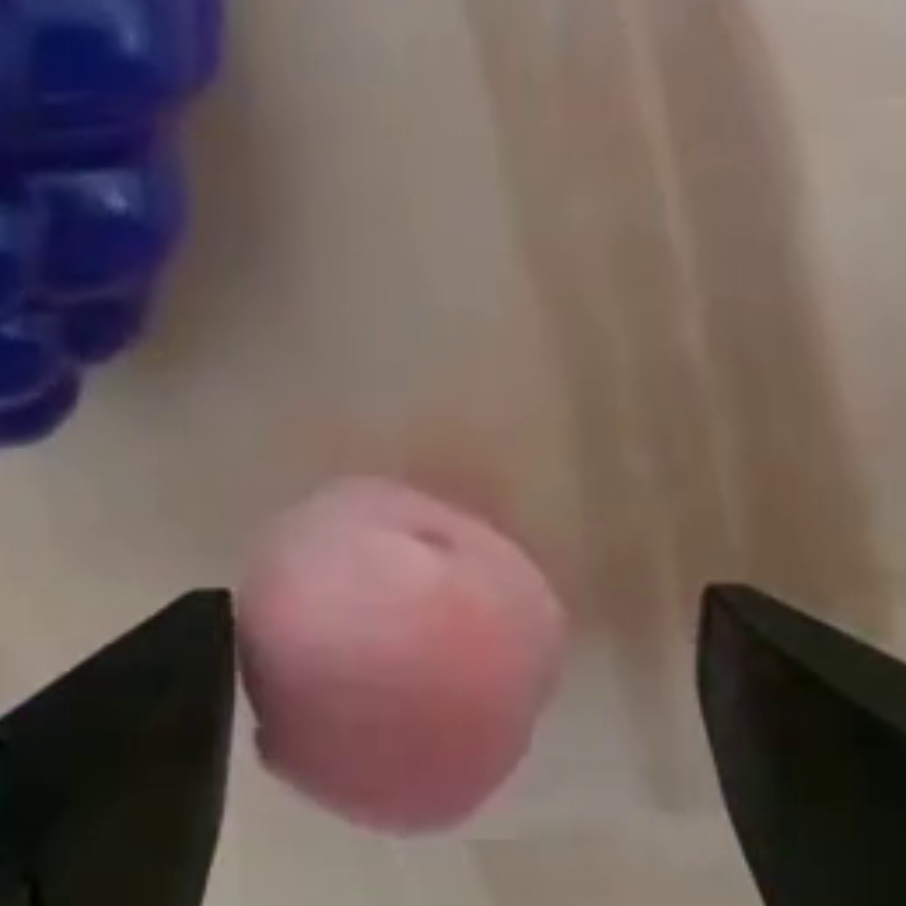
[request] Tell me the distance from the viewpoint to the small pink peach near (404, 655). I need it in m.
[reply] 0.101 metres
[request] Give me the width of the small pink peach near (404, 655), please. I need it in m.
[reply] 0.030 metres
